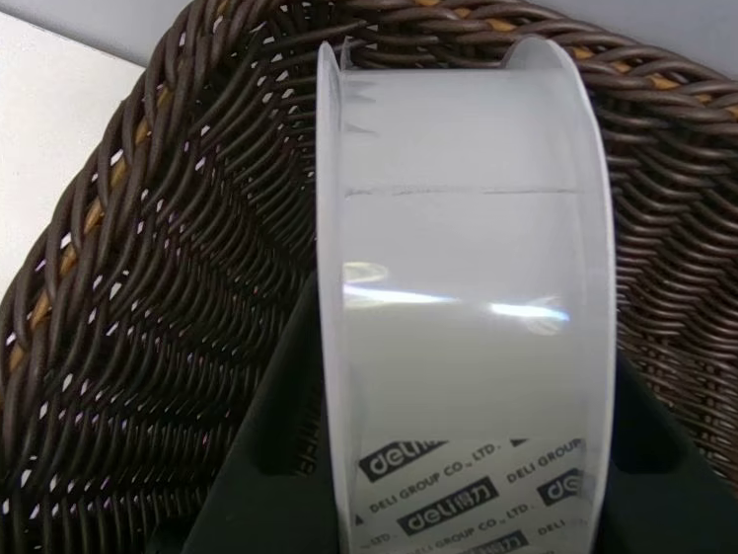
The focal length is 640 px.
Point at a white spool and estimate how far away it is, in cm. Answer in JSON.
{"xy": [465, 201], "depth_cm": 7.8}
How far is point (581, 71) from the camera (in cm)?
15.5
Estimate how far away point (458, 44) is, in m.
0.164
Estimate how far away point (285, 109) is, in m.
0.188
